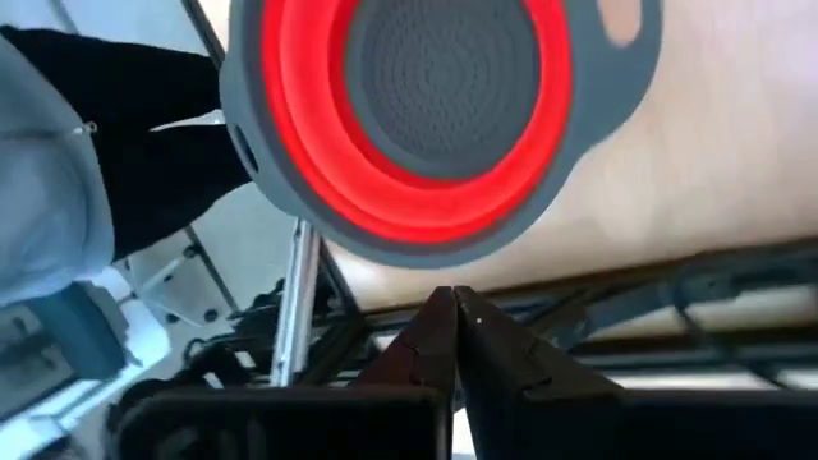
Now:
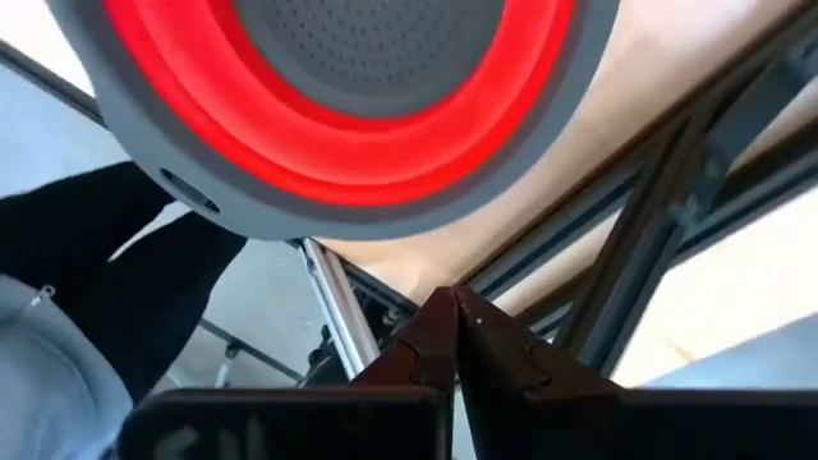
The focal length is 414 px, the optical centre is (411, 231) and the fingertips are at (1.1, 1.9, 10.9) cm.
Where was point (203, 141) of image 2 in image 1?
[281, 138]
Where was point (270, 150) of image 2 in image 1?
[322, 164]
